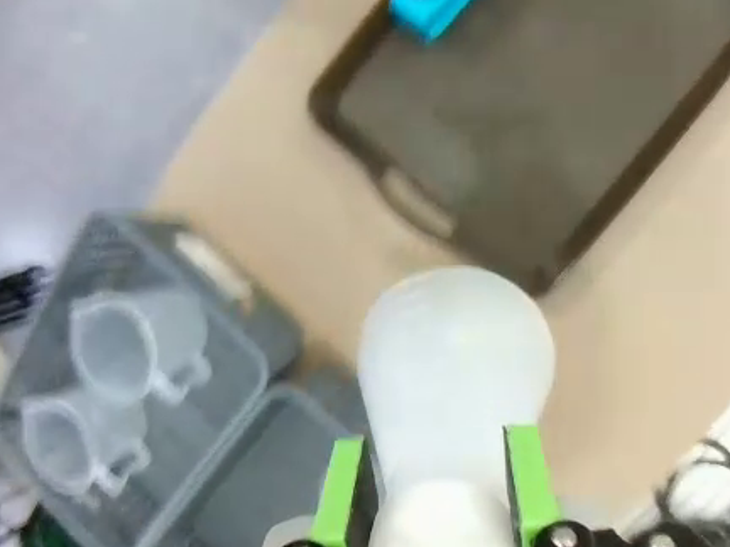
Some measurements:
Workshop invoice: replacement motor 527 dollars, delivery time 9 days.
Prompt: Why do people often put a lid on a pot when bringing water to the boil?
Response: A lid traps heat and steam, so the water boils faster.

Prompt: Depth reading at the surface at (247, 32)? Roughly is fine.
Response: 152cm

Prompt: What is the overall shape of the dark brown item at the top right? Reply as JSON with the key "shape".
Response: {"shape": "rectangle"}

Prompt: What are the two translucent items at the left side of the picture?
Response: Plastic measuring cups or jugs

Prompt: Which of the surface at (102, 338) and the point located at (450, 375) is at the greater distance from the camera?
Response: the surface at (102, 338)

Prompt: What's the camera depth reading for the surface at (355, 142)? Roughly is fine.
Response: 57cm

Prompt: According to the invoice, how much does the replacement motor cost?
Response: The replacement motor costs 527 dollars.

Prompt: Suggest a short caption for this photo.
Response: Gripper holding a white object above a table

